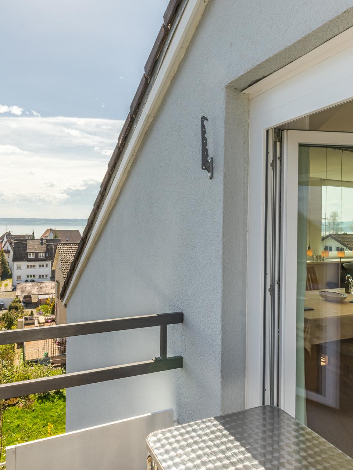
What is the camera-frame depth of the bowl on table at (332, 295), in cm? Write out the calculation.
Opposite edges: (318, 294), (347, 296)
Physical size across the line of sight ≈ 11.8 cm
Size in pixels = sqrt((347 - 318)^2 + (296 - 294)^2) = 29 px
Focal length ≈ 330 px
Distance = focal length * physical size / size in pixels = 330 * 11.8 / 29 = 134.3 cm
